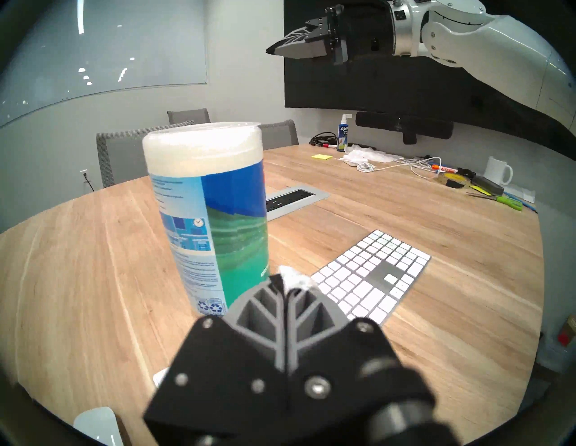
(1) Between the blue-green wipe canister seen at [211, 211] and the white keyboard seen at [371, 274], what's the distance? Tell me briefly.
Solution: They're about 25.3 centimeters apart.
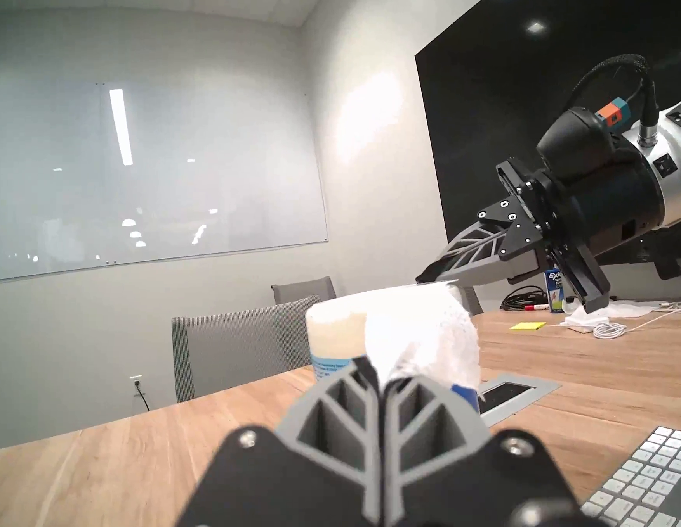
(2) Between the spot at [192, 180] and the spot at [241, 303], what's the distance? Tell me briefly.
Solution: They're about 91.5 centimeters apart.
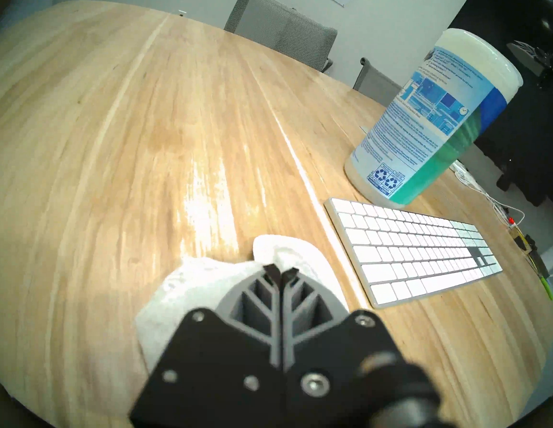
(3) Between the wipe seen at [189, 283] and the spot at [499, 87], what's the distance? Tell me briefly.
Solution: They're about 31.2 centimeters apart.
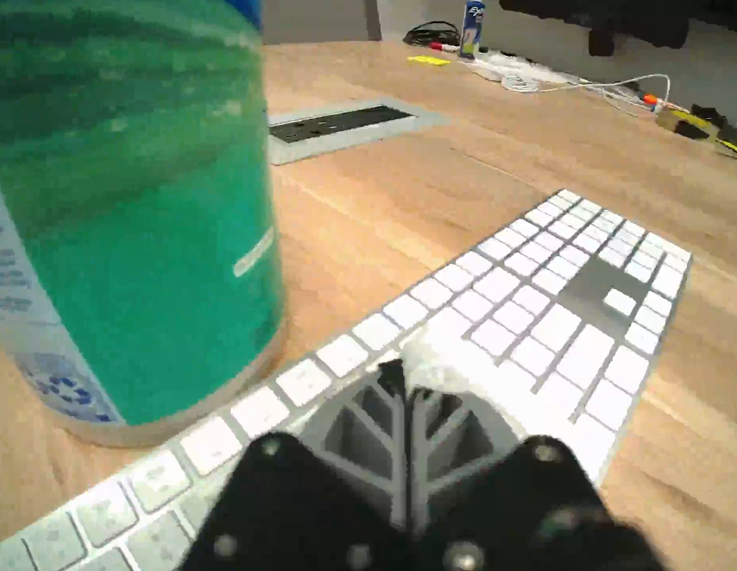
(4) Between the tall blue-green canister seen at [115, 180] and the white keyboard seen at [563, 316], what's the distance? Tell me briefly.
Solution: They're about 18.9 centimeters apart.
